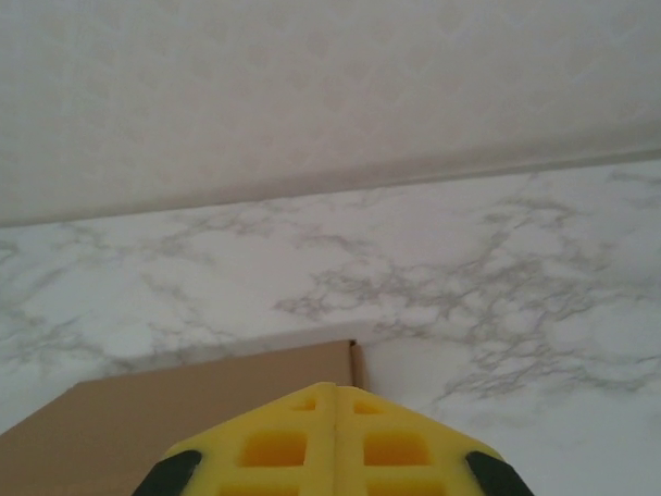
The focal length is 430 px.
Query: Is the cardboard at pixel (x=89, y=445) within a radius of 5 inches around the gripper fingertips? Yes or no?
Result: no
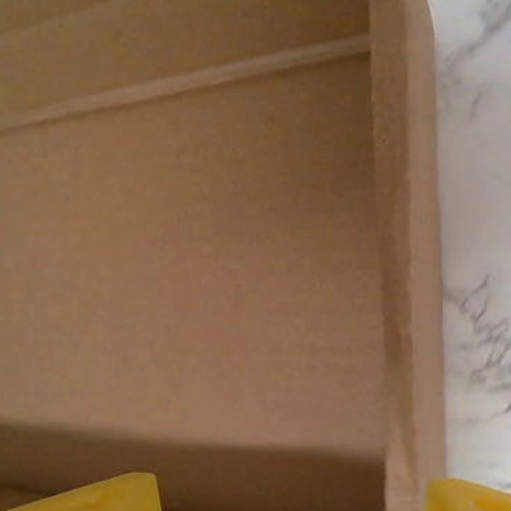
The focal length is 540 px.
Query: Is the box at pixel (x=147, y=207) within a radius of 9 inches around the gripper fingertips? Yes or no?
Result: yes
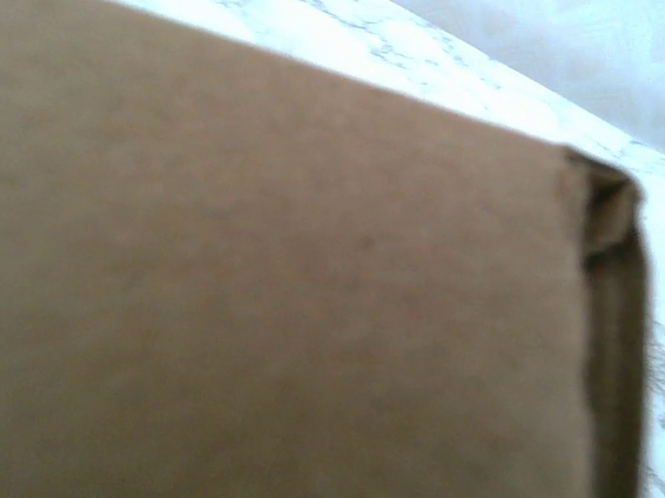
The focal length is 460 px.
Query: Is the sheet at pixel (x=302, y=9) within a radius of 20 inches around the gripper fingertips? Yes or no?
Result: yes
